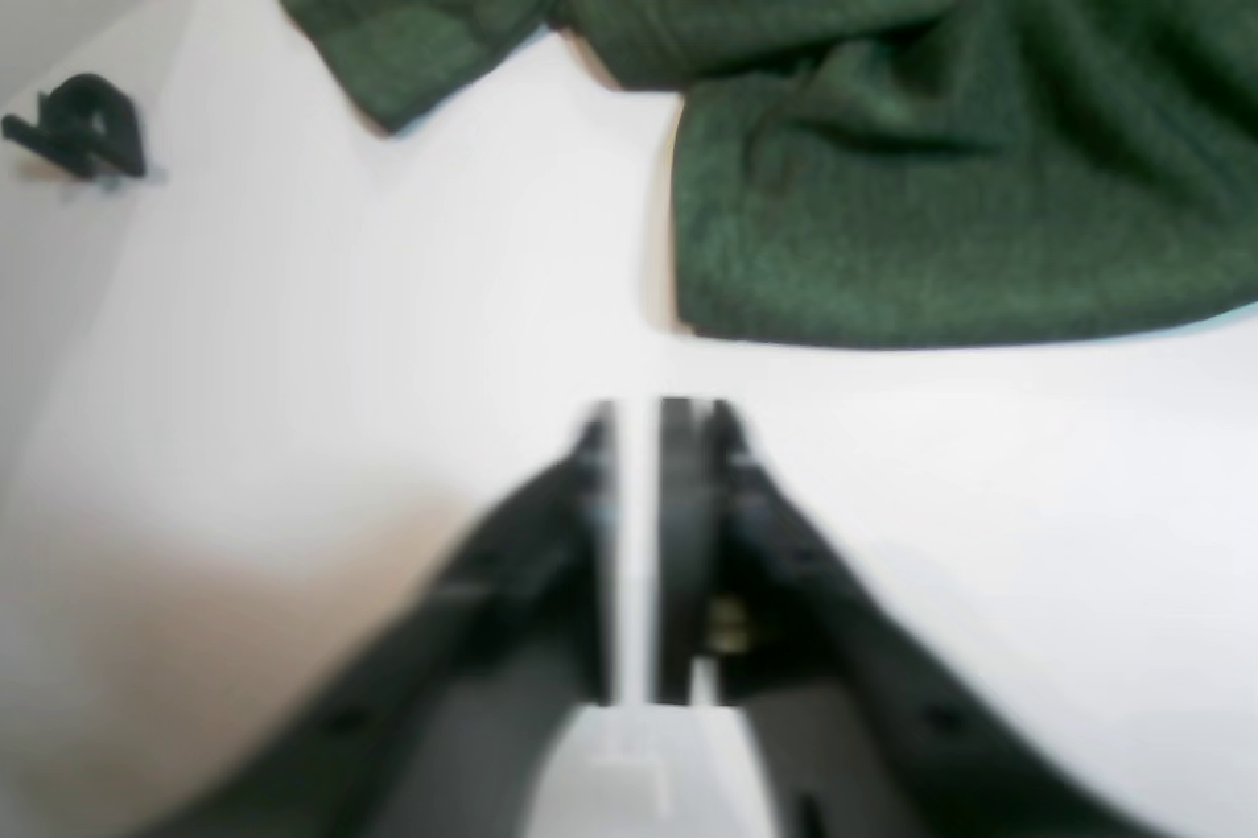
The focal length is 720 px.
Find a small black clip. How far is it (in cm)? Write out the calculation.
Position in the image: (82, 127)
Edge pixels: (73, 75), (73, 176)
Size in pixels = 176 - 75 = 101 px
Real size: about 3.4 cm
Depth = focal length * real size / size in pixels = 720 * 3.4 / 101 = 24.2 cm
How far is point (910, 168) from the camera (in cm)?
18.6
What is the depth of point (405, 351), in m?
0.224
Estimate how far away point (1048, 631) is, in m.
0.170
